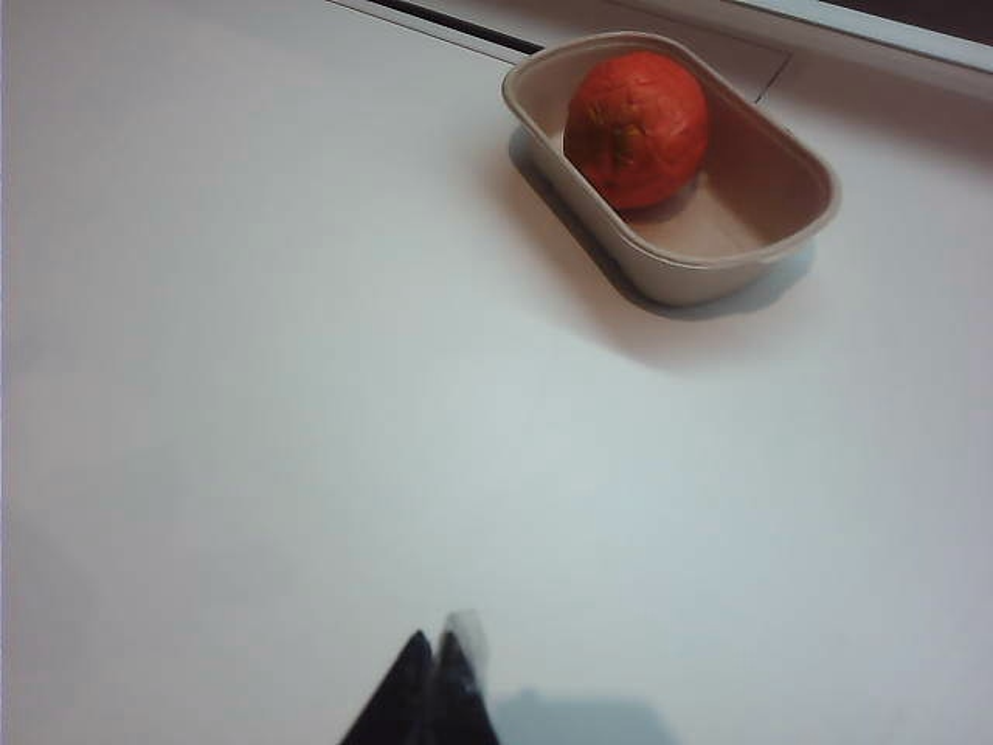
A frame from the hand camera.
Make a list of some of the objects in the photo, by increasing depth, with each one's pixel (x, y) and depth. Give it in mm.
- red ball: [636, 128], 339 mm
- beige plastic container: [759, 194], 372 mm

